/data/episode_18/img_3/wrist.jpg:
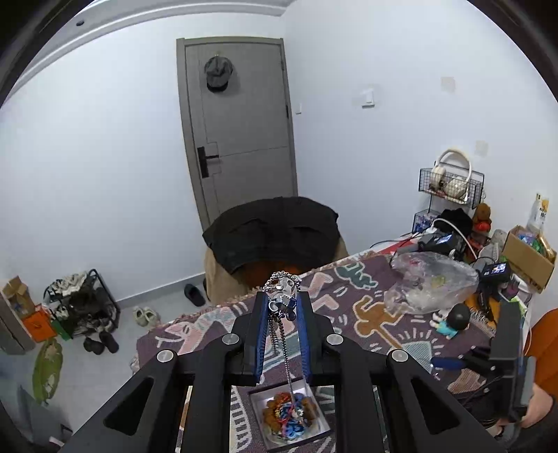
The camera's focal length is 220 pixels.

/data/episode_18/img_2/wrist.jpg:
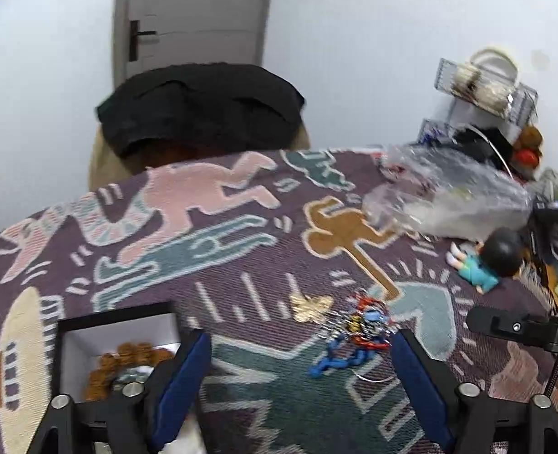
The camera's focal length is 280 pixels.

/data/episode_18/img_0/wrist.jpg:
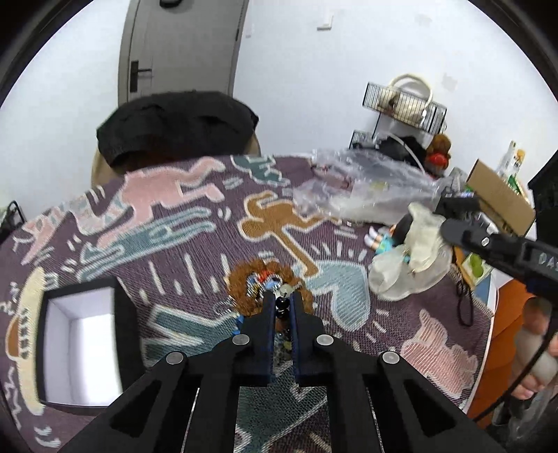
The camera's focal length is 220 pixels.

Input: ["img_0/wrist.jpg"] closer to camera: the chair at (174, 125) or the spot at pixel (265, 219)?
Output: the spot at pixel (265, 219)
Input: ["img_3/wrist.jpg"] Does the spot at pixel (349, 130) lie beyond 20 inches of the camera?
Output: yep
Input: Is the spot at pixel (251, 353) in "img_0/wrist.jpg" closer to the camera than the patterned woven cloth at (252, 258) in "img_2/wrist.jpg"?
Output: yep
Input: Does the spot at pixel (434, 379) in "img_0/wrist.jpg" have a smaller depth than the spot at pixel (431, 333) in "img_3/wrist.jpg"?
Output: yep
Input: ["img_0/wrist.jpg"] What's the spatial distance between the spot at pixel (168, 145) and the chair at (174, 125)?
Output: 2.3 inches
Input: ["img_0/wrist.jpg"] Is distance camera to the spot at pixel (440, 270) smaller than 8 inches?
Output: yep
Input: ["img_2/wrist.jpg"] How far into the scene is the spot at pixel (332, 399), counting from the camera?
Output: 7.3 inches
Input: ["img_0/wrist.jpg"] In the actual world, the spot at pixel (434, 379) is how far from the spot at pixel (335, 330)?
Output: 5.8 inches
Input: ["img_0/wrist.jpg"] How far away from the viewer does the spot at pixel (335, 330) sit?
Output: 8.3 inches
